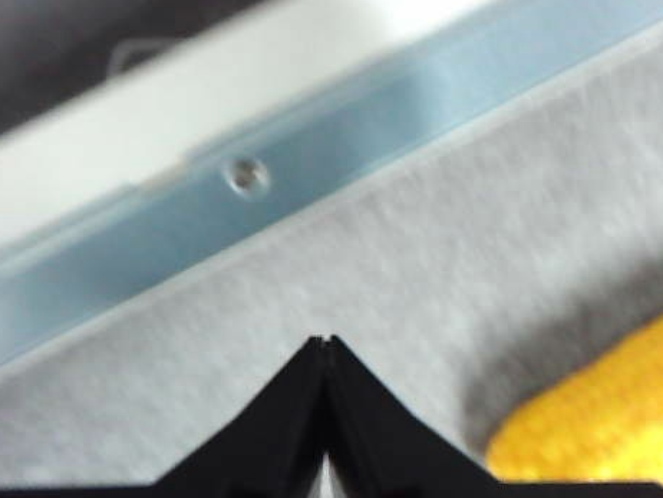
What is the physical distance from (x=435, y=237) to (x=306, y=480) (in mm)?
107

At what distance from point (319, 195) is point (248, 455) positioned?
5.9 cm

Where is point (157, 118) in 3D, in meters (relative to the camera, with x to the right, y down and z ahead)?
(-0.034, -0.026, 0.126)

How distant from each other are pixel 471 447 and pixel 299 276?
0.083 m

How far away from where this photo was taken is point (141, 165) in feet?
0.416

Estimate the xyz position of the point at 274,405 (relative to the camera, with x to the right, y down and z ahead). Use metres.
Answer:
(-0.009, 0.024, 0.100)

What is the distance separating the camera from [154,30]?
0.165 meters

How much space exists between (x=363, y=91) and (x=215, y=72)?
0.029m

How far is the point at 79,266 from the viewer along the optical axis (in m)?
0.129

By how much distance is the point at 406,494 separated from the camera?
0.061 metres

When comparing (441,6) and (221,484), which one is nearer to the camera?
(221,484)

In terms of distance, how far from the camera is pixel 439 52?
0.129 metres

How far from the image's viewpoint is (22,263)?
127mm

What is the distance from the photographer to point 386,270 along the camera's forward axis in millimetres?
194

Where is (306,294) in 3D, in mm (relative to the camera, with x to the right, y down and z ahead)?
(-7, 14, 193)

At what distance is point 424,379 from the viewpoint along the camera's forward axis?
20.7 cm

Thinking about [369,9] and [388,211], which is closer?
[369,9]

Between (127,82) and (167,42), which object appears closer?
(127,82)

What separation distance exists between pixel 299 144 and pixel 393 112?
0.020 meters

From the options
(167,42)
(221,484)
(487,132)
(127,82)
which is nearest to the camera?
(221,484)

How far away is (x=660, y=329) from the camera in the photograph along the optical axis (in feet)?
0.643

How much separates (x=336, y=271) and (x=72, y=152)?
88 millimetres

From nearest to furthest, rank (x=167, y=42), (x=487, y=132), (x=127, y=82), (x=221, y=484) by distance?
1. (x=221, y=484)
2. (x=127, y=82)
3. (x=167, y=42)
4. (x=487, y=132)
